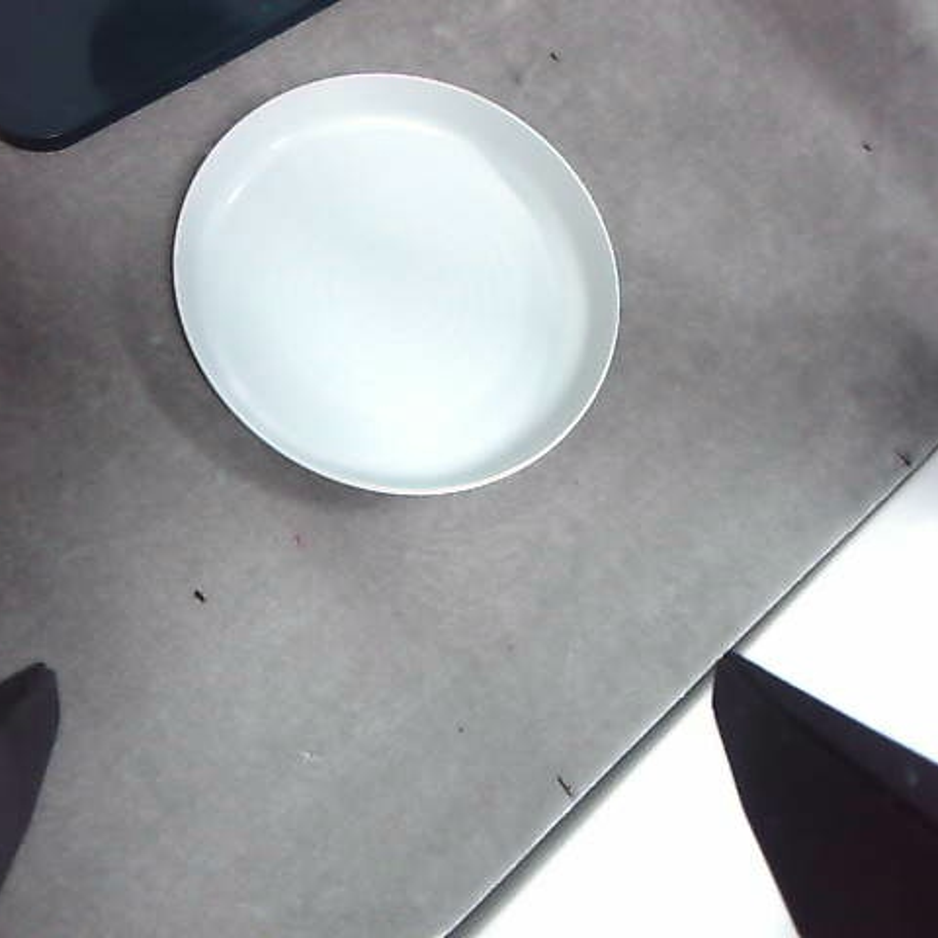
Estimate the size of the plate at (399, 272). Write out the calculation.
Physical size ≈ 18.6 cm
Opposite edges: (174, 284), (616, 284)
Size in pixels = 616 - 174 = 442 px
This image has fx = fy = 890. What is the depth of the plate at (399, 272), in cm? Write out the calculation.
Depth = focal length * physical size / size in pixels = 890 * 18.6 / 442 = 37.5 cm
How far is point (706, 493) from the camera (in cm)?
38.8
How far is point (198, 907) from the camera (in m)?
0.315
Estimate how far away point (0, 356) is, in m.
0.346
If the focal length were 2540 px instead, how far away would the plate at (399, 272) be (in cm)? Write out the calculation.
Depth = focal length * physical size / size in pixels = 2540 * 18.6 / 442 = 106.9 cm
